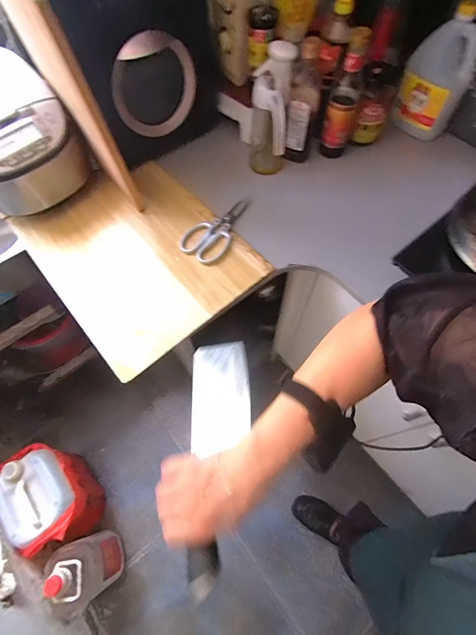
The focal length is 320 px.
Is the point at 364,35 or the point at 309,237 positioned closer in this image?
the point at 364,35

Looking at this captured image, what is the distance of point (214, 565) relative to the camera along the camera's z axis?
0.33m

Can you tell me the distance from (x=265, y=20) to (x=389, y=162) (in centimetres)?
41.8

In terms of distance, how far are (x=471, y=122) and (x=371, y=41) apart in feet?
1.03

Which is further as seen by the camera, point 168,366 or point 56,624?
point 168,366

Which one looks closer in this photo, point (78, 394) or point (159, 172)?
point (159, 172)

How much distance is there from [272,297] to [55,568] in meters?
1.00

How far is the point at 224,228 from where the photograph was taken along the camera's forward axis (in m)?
0.71

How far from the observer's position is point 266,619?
1073 millimetres

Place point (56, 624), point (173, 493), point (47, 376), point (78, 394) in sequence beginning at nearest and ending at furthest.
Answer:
point (173, 493) < point (56, 624) < point (47, 376) < point (78, 394)

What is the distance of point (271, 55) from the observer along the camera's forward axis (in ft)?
2.23

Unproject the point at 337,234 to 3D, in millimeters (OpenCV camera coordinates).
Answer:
(247, -207, 807)

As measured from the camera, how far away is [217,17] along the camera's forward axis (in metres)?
0.71

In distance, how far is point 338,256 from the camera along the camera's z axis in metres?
0.81

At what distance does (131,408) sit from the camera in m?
1.53

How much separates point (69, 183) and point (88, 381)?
36.63 inches

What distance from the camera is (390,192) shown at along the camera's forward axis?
780 millimetres

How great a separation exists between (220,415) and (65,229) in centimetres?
57.8

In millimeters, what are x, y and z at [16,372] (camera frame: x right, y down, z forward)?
(-870, 215, 1275)

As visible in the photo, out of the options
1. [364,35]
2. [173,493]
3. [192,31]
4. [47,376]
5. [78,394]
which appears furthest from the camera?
[78,394]

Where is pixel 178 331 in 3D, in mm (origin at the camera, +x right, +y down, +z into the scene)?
(-115, 27, 625)

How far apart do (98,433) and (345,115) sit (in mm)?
1488

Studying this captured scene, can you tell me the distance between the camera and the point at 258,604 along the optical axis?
3.571ft
